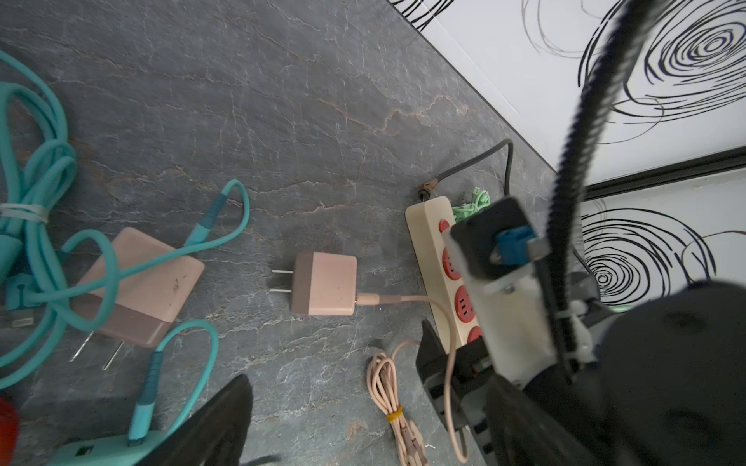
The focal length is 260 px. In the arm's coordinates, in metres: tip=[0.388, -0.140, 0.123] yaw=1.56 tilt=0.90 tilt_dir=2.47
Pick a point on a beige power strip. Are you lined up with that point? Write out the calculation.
Beige power strip: pixel (426, 214)
Where the gripper would land if lowered straight down: (270, 338)
Error right in the picture ≈ 0.139 m
Error up in the picture ≈ 0.102 m
Picture right, in the arm's axes = (cos(yaw), sin(yaw)) = (cos(1.56), sin(1.56)) = (0.011, 1.000)
Picture up, in the arm's axes = (-sin(yaw), cos(yaw)) = (-1.000, 0.011)
Move = error right · picture right + error up · picture up = 0.139 · (0.011, 1.000) + 0.102 · (-1.000, 0.011) = (-0.100, 0.140) m
Target = tip + move = (0.388, -0.140) + (-0.100, 0.140) = (0.288, 0.000) m
Length of the move = √((-0.100)² + 0.140²) = 0.172 m
Lined up (within 0.02 m)? 0.172 ≥ 0.02, so no
